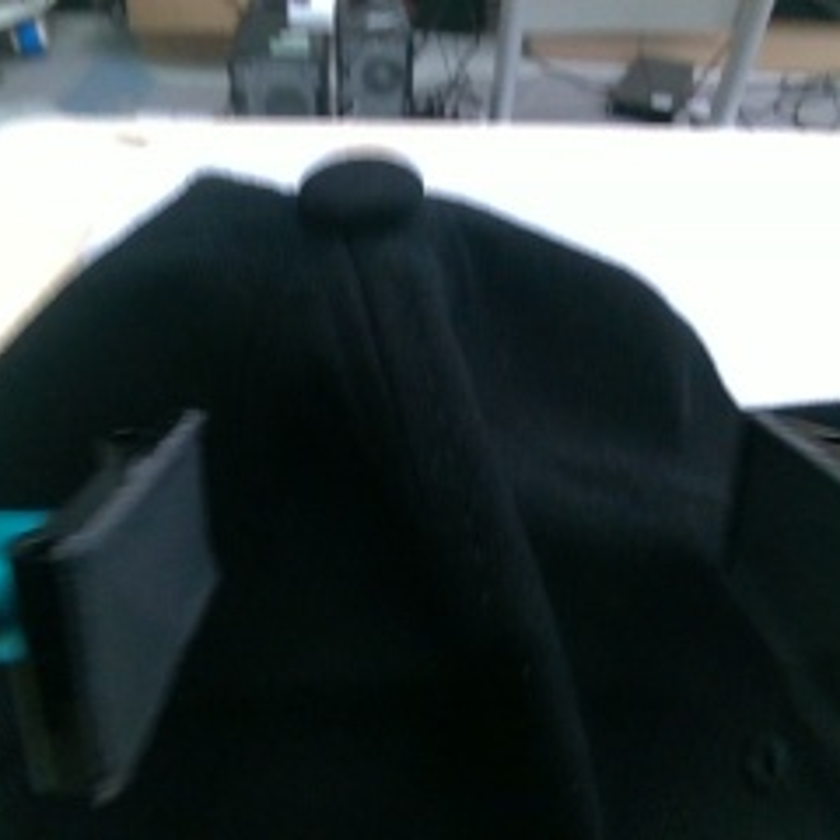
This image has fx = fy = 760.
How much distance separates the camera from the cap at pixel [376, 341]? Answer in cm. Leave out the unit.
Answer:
9.1
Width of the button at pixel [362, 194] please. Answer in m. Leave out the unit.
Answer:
0.016
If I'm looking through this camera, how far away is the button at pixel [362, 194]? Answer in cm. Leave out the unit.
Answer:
9.6
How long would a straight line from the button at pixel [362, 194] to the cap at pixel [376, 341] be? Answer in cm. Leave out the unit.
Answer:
2.0
